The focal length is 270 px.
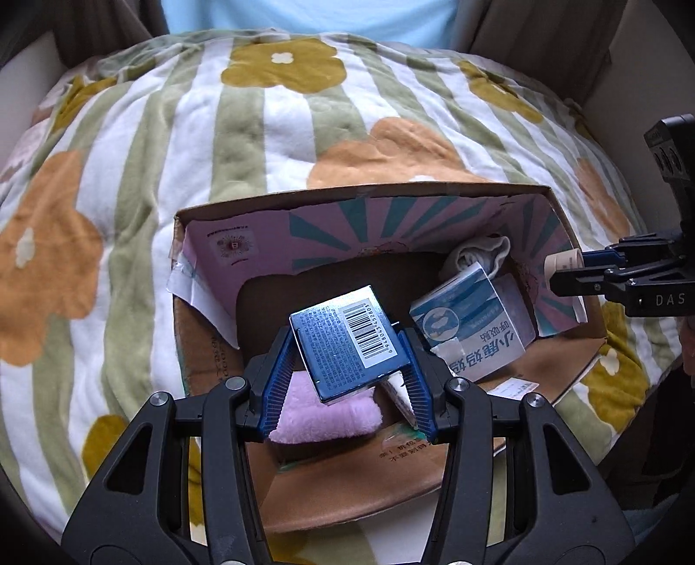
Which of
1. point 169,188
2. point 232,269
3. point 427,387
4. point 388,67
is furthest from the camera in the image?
point 388,67

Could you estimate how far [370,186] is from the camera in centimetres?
16.0

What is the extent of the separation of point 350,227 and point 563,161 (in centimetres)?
60.3

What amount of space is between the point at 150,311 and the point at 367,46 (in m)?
0.73

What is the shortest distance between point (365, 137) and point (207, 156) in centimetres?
21.8

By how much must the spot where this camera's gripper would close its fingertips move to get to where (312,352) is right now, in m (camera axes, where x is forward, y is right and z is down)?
(-0.027, -0.014, -0.003)

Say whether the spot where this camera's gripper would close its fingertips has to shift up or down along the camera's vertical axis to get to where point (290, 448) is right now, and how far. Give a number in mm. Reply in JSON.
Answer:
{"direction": "down", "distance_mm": 102}

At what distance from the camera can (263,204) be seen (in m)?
0.15

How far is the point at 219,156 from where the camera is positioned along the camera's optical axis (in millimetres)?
296

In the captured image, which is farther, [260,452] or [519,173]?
[519,173]

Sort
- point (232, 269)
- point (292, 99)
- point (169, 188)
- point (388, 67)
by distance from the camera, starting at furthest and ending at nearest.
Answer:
point (388, 67), point (292, 99), point (169, 188), point (232, 269)

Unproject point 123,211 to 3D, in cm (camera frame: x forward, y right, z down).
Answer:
(23.1, -26.7, -7.1)

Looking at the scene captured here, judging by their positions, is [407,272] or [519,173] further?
[519,173]

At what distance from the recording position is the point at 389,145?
348 millimetres

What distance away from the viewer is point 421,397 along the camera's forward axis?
80 mm

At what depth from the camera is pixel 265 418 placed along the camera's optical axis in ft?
0.23

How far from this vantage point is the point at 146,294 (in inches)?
8.42

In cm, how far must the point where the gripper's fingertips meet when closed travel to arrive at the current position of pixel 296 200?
8.6

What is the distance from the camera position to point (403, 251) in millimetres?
254

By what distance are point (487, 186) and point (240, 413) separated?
218mm

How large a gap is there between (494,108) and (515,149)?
158 millimetres

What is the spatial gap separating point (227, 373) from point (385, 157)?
319mm

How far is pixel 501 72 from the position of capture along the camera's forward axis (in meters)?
0.61

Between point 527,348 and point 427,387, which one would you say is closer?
point 427,387

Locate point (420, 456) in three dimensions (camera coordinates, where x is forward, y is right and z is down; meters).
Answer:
(0.126, 0.043, 0.109)

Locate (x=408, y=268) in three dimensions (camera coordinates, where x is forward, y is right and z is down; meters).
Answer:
(0.251, 0.059, -0.003)

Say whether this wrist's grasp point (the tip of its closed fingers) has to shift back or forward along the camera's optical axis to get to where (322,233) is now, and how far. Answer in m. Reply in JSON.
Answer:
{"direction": "forward", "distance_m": 0.062}
